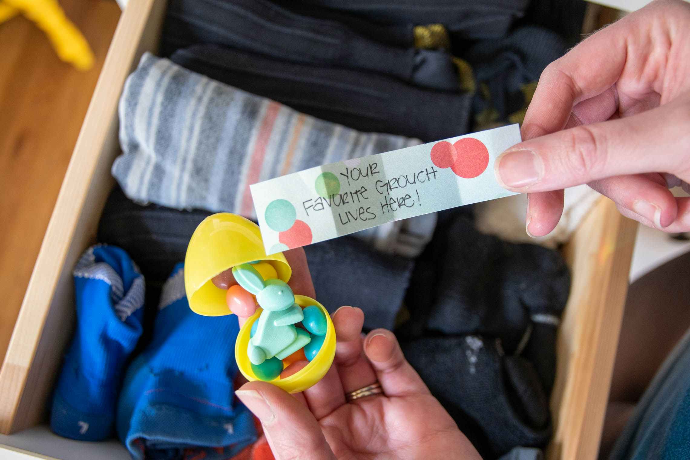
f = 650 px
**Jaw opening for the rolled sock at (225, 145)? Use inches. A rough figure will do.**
3 inches

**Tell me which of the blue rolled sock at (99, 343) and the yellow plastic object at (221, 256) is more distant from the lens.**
the blue rolled sock

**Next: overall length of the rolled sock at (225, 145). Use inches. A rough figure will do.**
8 inches

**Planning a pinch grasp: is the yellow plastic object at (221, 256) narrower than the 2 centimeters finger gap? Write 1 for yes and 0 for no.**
0

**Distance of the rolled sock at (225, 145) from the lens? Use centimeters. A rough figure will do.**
38 centimeters

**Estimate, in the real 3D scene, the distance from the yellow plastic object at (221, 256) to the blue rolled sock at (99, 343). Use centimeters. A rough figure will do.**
13 centimeters

